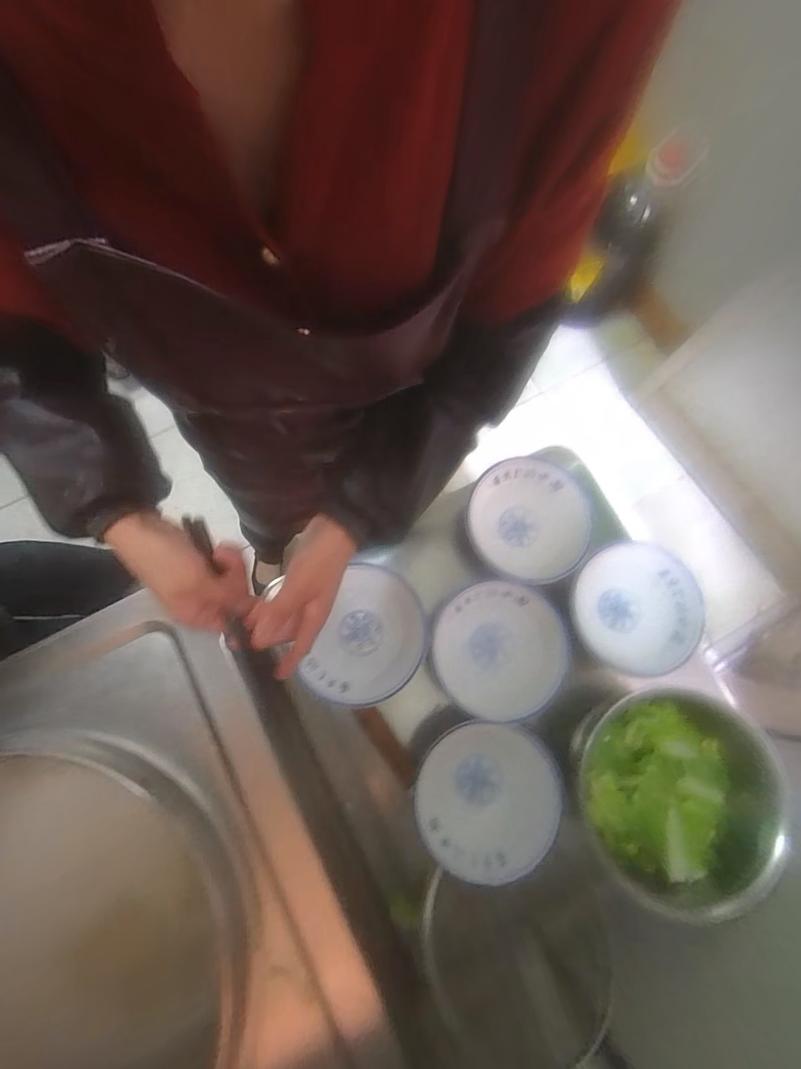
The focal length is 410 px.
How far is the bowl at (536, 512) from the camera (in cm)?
70.5
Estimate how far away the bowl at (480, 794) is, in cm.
63.0
